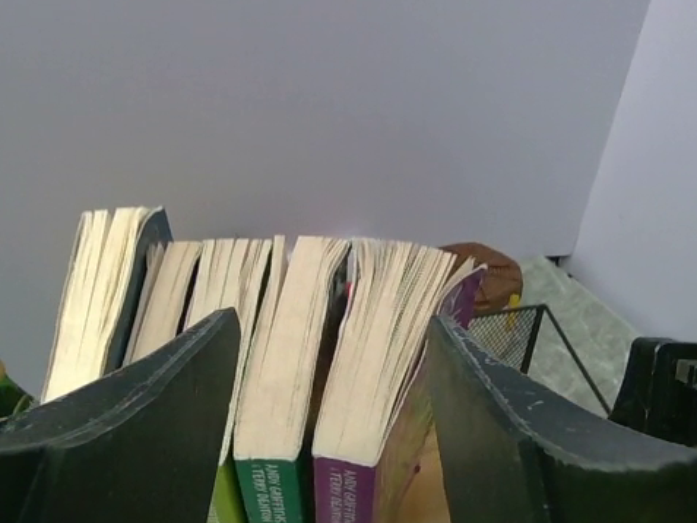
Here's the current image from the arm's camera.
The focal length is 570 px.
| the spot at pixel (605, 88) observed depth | 725mm |
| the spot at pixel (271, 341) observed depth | 235mm |
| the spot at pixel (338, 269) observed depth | 276mm |
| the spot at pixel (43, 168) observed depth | 517mm |
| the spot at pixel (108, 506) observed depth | 74mm |
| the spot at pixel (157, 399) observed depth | 91mm |
